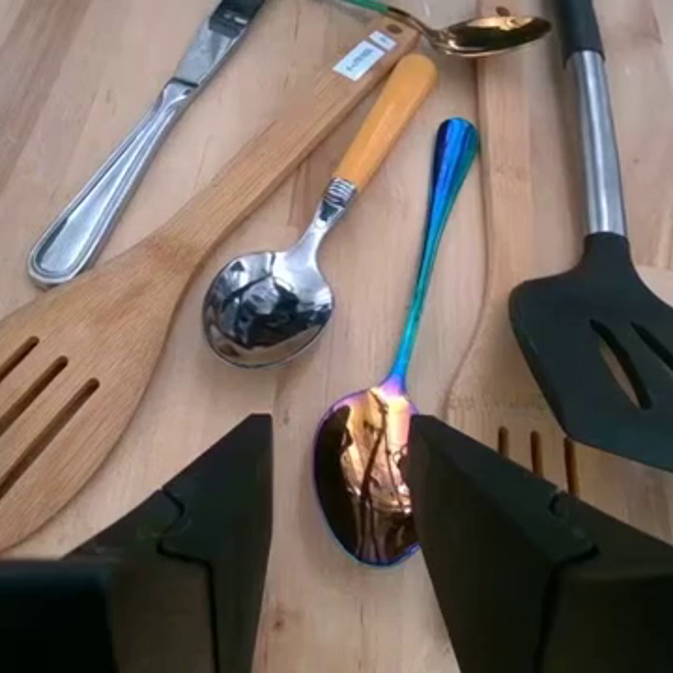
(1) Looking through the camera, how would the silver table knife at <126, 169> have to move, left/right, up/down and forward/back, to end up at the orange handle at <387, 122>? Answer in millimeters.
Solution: 105 mm right / 28 mm up / 27 mm forward.
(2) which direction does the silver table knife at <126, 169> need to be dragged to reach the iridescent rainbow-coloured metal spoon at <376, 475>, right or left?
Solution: Right.
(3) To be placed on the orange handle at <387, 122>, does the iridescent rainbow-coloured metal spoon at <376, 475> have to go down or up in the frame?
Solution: Up.
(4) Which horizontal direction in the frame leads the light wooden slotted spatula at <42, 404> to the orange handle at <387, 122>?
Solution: Right.
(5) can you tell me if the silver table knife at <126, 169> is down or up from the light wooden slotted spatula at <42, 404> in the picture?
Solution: Up.
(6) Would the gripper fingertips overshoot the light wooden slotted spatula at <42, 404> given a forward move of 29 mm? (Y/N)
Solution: N.
